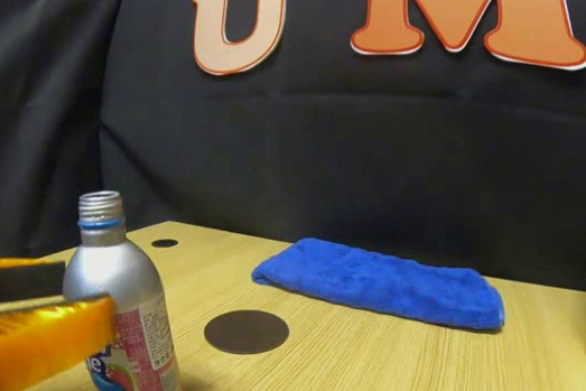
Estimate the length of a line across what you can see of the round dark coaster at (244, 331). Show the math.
True size ≈ 9.3 cm
Edge pixels: (204, 332), (289, 332)
Size in pixels = 289 - 204 = 85 px
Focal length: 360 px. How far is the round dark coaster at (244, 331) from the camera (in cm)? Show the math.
Distance from the camera = focal length · true size / size in pixels = 360 · 9.3 / 85 = 39.4 cm
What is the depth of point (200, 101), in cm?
66.2
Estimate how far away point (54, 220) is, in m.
0.684
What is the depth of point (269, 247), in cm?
65.7
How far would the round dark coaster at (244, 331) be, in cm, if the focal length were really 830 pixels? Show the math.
Distance from the camera = focal length · true size / size in pixels = 830 · 9.3 / 85 = 90.8 cm
